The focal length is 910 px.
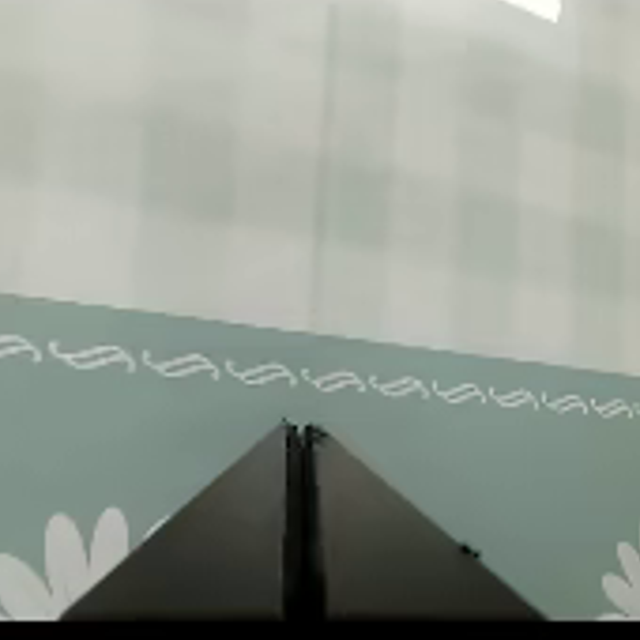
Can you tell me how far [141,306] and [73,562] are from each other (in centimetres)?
9.3

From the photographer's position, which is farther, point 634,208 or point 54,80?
point 634,208

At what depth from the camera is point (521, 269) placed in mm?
441

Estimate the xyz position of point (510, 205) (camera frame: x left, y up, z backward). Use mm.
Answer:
(-92, 56, -439)

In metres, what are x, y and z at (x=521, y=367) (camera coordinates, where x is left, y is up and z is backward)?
(-0.097, -0.023, -0.436)

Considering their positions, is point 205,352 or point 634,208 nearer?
point 205,352

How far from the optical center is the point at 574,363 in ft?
1.49

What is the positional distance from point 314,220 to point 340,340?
0.05m

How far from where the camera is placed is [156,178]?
34.1 cm

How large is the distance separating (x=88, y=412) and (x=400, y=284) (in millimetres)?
150

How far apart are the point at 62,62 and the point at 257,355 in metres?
0.13

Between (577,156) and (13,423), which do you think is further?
(577,156)

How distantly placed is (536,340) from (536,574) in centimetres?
11.1

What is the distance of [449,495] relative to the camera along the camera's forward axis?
405 mm

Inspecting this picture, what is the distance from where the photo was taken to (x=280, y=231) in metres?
0.37

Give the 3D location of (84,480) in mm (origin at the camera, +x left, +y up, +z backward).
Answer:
(82, -56, -316)

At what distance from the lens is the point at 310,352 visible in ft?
1.22

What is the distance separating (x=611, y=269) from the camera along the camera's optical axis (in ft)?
1.56

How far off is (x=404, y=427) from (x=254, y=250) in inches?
4.07

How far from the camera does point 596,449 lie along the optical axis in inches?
18.07

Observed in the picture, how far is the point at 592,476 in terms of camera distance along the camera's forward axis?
45.5 cm
